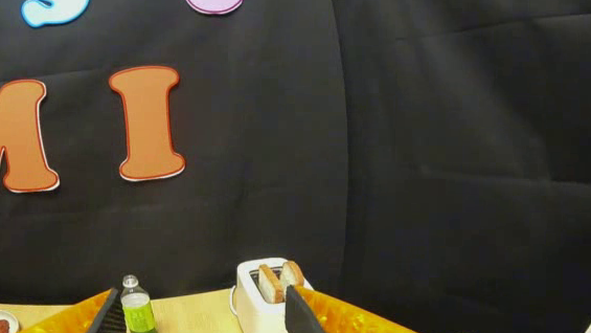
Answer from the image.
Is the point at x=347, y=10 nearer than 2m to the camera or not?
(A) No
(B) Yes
(B)

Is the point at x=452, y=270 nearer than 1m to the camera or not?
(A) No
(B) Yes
(B)

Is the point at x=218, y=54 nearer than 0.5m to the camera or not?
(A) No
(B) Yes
(A)

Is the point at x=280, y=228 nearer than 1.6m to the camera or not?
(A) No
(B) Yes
(B)

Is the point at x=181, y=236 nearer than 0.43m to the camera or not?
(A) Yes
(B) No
(B)

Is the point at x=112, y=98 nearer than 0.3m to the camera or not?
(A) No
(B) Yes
(A)

